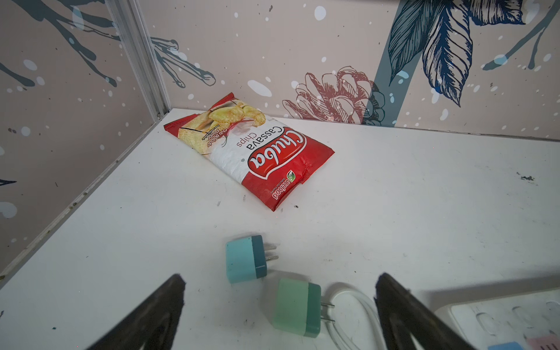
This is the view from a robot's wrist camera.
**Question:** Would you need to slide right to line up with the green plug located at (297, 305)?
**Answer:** Yes

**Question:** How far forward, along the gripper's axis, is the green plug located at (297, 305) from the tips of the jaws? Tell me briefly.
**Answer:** The green plug located at (297, 305): 56 millimetres.

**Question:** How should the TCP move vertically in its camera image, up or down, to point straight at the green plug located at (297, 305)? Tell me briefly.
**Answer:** Down.

